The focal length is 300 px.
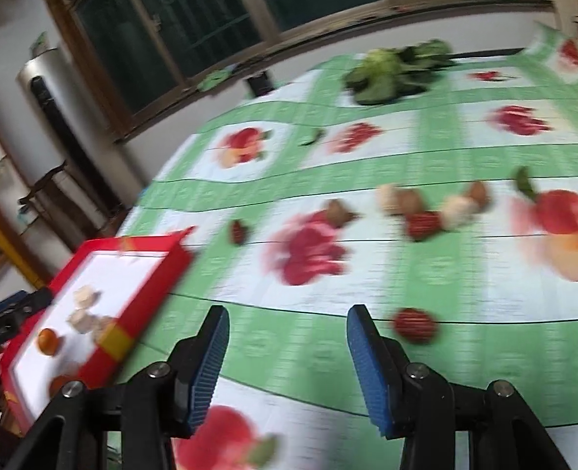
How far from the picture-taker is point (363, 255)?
0.21 meters

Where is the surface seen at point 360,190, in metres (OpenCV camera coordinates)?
(0.066, -0.042, 0.274)

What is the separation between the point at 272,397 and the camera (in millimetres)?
154

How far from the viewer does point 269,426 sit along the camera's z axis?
5.50 inches

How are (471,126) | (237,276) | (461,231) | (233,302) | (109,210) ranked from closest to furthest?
(461,231) → (233,302) → (237,276) → (471,126) → (109,210)

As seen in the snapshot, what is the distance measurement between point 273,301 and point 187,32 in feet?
6.16

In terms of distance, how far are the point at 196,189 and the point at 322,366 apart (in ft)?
1.12

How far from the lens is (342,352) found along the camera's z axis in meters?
0.16

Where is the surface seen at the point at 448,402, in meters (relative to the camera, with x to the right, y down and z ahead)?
(0.041, 0.043, 0.061)

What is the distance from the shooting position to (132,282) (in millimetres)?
310

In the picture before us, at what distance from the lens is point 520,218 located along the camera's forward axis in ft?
0.55

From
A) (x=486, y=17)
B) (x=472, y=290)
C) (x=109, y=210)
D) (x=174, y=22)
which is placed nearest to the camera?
(x=472, y=290)

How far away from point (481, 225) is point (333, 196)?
142 mm

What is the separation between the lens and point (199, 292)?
0.843 ft

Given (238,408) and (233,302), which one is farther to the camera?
(233,302)

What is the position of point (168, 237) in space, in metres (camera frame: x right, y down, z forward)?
(-0.127, 0.003, 0.301)

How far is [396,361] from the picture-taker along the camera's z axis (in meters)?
0.08

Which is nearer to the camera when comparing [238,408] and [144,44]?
[238,408]

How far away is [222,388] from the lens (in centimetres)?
17.0

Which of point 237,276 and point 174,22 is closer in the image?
point 237,276

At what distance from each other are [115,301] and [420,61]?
600 mm

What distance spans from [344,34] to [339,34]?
0.77 inches

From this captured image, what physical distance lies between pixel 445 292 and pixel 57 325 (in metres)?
0.44
